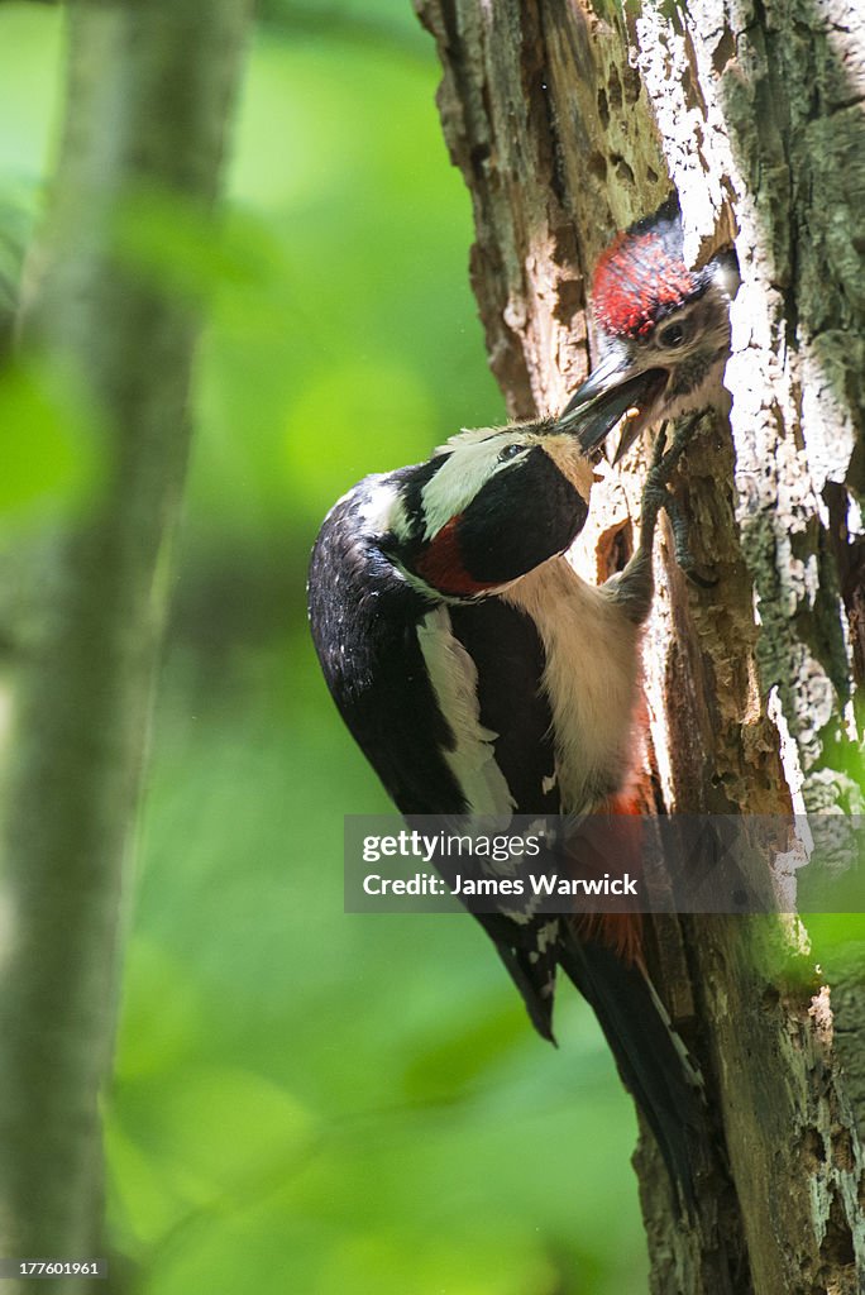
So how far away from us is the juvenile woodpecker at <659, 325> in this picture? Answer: About 40.6 centimeters.
